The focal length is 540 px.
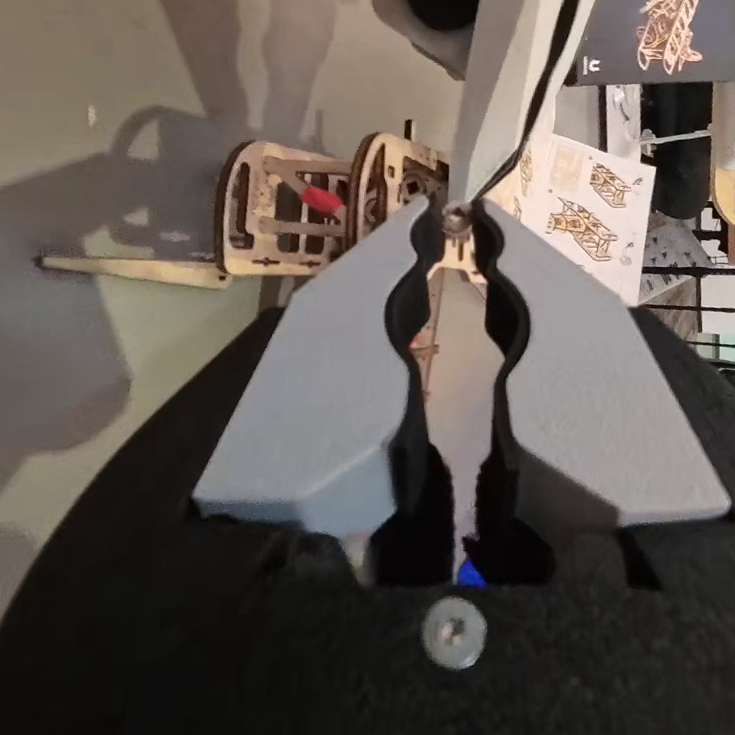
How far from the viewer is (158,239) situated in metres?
0.163

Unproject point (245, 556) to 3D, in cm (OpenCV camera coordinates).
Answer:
(-1.2, 1.9, 6.8)

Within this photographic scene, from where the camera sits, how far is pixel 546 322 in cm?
8.8

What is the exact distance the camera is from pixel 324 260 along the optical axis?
0.540ft

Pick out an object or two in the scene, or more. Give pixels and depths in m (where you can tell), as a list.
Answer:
- small wooden ring (455, 222)
- model (300, 215): 0.162 m
- thin wooden strip (133, 271): 0.156 m

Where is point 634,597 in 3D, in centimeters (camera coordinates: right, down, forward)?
(2.6, 2.1, 5.4)

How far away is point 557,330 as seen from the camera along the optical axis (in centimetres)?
8.7

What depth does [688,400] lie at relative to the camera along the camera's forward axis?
0.073 meters

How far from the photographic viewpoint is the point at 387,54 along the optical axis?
22.3cm

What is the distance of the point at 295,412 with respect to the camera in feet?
0.268

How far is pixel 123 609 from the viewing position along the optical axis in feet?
0.217
